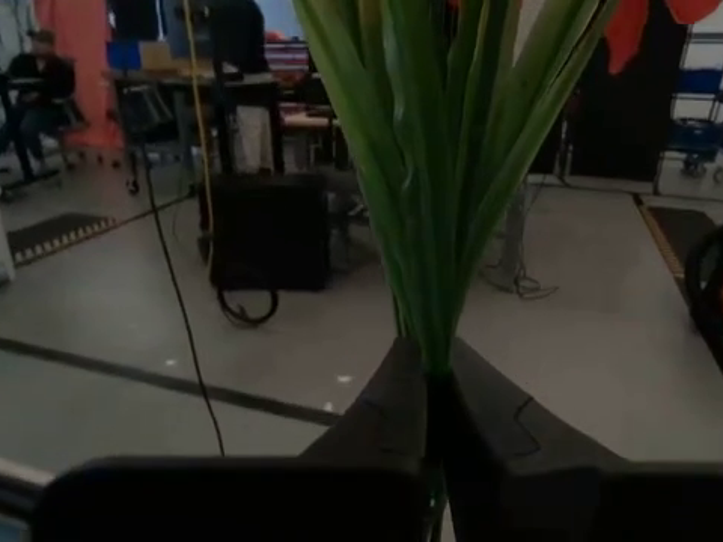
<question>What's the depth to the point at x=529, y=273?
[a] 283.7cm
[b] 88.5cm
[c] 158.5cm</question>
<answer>a</answer>
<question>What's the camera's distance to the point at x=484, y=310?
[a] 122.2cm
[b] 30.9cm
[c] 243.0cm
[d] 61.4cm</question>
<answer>c</answer>
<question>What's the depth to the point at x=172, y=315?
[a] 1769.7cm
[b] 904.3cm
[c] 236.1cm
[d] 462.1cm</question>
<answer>c</answer>
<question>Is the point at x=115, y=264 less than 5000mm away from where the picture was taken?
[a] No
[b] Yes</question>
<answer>b</answer>
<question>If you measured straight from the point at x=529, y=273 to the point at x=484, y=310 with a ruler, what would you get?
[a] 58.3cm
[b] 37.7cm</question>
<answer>a</answer>
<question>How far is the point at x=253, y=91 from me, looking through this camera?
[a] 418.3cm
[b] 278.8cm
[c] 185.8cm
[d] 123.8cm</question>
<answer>b</answer>
